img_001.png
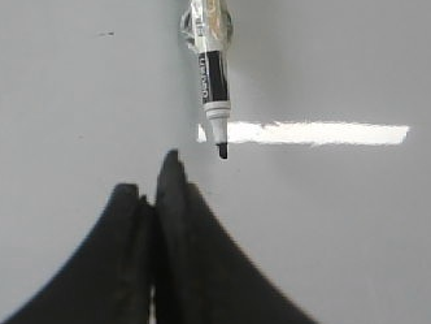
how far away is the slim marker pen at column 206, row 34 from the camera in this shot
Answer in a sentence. It's about 345 mm away.
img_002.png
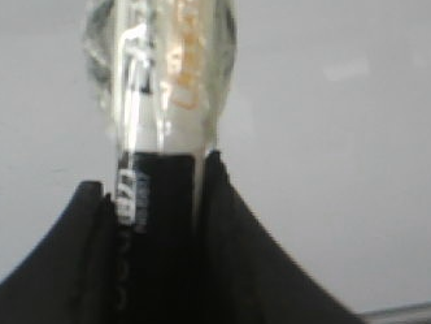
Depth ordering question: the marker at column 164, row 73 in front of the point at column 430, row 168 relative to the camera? yes
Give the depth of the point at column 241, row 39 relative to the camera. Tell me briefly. Close to 284 mm.
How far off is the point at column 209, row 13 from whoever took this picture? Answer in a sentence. Its depth is about 111 mm.
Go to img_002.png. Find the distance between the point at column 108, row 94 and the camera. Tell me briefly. Close to 116 mm.
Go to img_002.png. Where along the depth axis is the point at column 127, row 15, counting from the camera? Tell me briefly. 110 mm or so.
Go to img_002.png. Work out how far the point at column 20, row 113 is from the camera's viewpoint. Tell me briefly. Estimated at 293 mm.
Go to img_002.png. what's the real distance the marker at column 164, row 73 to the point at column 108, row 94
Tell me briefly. About 14 mm, straight-line.
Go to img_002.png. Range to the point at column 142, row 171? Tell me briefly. 109 mm or so.
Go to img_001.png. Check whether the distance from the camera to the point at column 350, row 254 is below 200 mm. no
